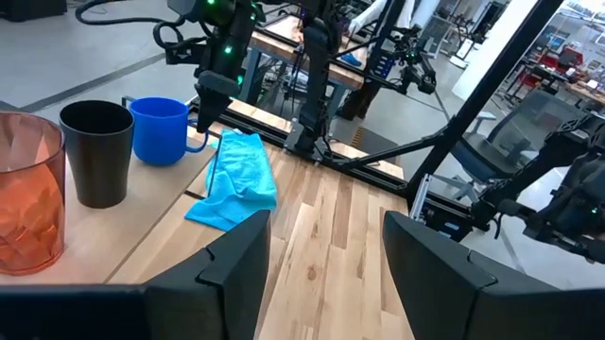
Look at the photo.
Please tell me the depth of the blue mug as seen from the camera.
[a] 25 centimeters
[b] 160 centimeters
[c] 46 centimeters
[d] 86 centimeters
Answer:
[c] 46 centimeters
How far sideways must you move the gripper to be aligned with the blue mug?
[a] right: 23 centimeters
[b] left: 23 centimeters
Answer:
[b] left: 23 centimeters
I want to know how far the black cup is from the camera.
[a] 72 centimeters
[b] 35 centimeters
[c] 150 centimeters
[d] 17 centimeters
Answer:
[b] 35 centimeters
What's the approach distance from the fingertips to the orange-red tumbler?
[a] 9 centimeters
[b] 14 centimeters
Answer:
[b] 14 centimeters
